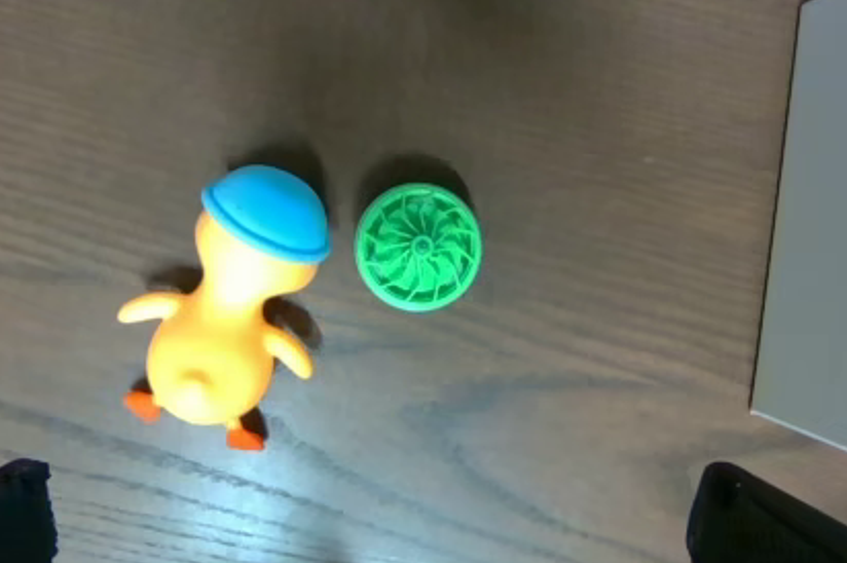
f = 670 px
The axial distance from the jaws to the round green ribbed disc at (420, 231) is 17.6 cm.
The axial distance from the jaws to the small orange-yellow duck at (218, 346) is 14.2 cm.
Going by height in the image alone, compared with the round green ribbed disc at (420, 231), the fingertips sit lower.
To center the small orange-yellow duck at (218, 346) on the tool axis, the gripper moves 5.4 cm to the left and 6.7 cm down.
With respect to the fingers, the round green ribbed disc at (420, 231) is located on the right.
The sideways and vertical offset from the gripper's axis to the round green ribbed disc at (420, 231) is 2.4 cm to the right and 3.5 cm down.
